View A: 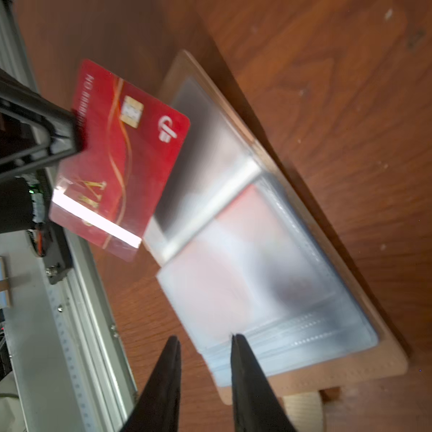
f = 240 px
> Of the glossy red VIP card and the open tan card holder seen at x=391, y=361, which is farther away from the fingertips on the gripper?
the glossy red VIP card
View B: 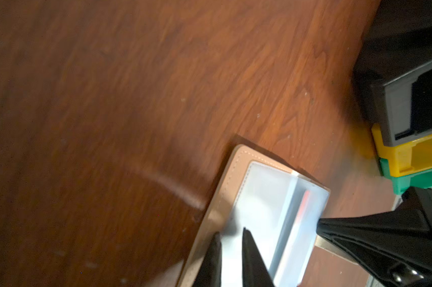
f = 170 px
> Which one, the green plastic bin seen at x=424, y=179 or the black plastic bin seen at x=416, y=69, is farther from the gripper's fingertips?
the green plastic bin
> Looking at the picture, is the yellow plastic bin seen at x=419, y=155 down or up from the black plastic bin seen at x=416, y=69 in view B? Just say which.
down
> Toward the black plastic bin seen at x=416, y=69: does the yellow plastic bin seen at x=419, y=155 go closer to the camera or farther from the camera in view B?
closer
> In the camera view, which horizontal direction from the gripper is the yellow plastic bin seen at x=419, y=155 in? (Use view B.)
right
